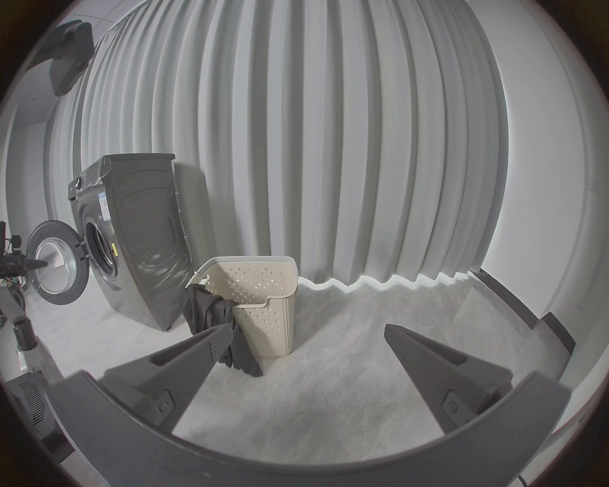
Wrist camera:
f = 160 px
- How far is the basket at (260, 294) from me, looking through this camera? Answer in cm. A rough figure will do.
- The basket at (260, 294) sits about 75 centimetres away.
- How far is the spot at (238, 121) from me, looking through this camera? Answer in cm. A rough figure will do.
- The spot at (238, 121) sits about 71 centimetres away.
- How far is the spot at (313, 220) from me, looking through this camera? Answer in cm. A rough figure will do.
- The spot at (313, 220) sits about 92 centimetres away.
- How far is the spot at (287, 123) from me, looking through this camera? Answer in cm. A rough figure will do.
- The spot at (287, 123) sits about 70 centimetres away.
